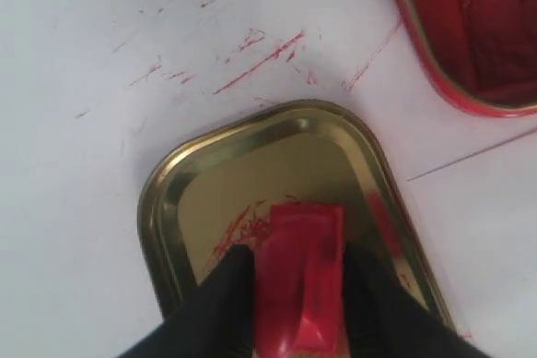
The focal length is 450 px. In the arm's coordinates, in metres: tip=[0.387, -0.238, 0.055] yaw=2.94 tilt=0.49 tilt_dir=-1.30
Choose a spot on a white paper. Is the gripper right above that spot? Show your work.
White paper: at (526, 232)
Where the gripper would land: (299, 276)
Gap right in the image ≈ 0.064 m
Gap up in the image ≈ 0.009 m
Image right, in the arm's axes = (cos(yaw), sin(yaw)) = (cos(2.94), sin(2.94)) = (-0.980, 0.200)
Image up, in the arm's axes = (-sin(yaw), cos(yaw)) = (-0.200, -0.980)
Move = gap right × image right + gap up × image up = 0.064 × (-0.980, 0.200) + 0.009 × (-0.200, -0.980) = (-0.065, 0.004) m
New position = tip + move = (0.387, -0.238) + (-0.065, 0.004) = (0.322, -0.234) m
Length of the move = √((-0.065)² + 0.004²) = 0.065 m
Lined up (within 0.02 m)? 0.065 ≥ 0.02, so no
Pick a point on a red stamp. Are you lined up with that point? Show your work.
Red stamp: at (300, 278)
Where the gripper would land: (299, 276)
Gap right in the image ≈ 0.003 m
Gap up in the image ≈ 0.002 m
Image right, in the arm's axes = (cos(yaw), sin(yaw)) = (cos(2.94), sin(2.94)) = (-0.980, 0.200)
Image up, in the arm's axes = (-sin(yaw), cos(yaw)) = (-0.200, -0.980)
Move = gap right × image right + gap up × image up = 0.003 × (-0.980, 0.200) + 0.002 × (-0.200, -0.980) = (-0.003, -0.001) m
New position = tip + move = (0.387, -0.238) + (-0.003, -0.001) = (0.384, -0.239) m
Length of the move = √((-0.003)² + (-0.001)²) = 0.003 m
Lined up (within 0.02 m)? 0.003 < 0.02, so yes
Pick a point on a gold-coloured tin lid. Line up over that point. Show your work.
Gold-coloured tin lid: at (151, 223)
Where the gripper would land: (299, 276)
Gap right in the image ≈ -0.059 m
Gap up in the image ≈ 0.010 m
Image right, in the arm's axes = (cos(yaw), sin(yaw)) = (cos(2.94), sin(2.94)) = (-0.980, 0.200)
Image up, in the arm's axes = (-sin(yaw), cos(yaw)) = (-0.200, -0.980)
Move = gap right × image right + gap up × image up = -0.059 × (-0.980, 0.200) + 0.010 × (-0.200, -0.980) = (0.056, -0.022) m
New position = tip + move = (0.387, -0.238) + (0.056, -0.022) = (0.443, -0.260) m
Length of the move = √(0.056² + (-0.022)²) = 0.060 m
Lined up to begin with (within 0.02 m)? 0.060 ≥ 0.02, so no
